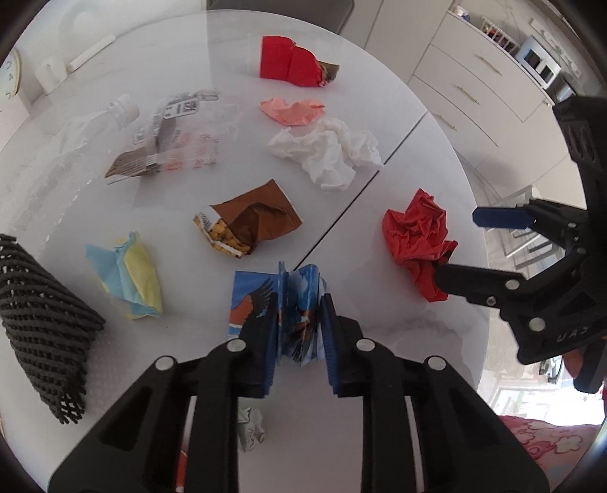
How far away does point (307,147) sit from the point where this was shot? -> Around 16.6 centimetres
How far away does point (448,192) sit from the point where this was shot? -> Around 21.0 centimetres
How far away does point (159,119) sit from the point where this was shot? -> Around 12.1 centimetres
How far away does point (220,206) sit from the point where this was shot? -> Around 14.5 centimetres
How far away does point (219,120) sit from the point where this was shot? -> Around 19.0 centimetres
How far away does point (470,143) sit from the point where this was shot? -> Around 117.4 centimetres
